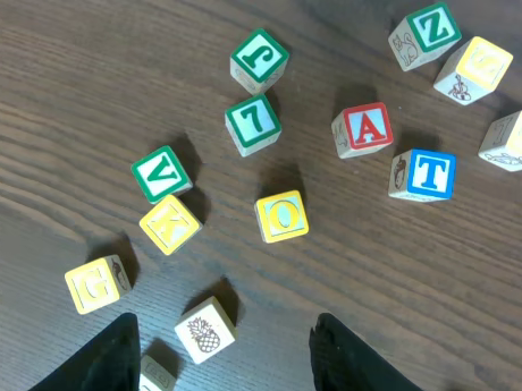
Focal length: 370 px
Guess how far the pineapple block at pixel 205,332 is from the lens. 241 mm.
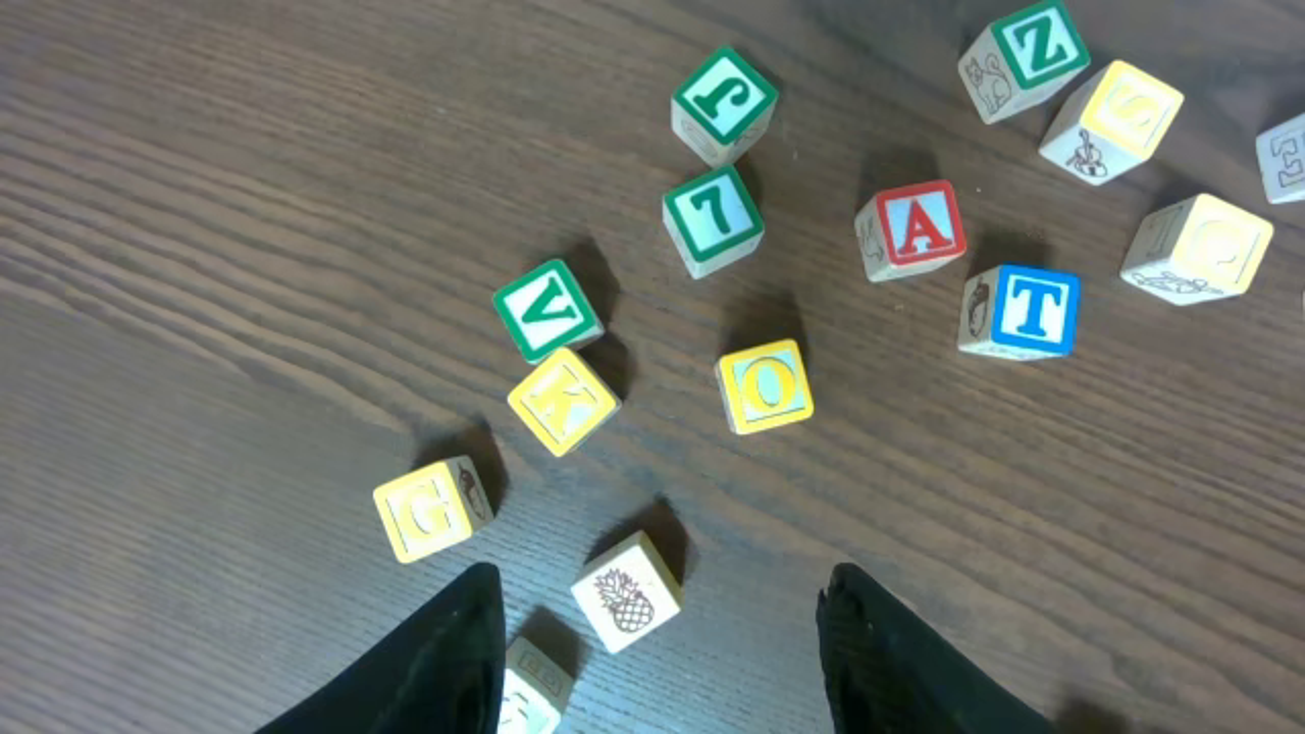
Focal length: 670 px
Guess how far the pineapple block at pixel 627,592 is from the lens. 240 mm.
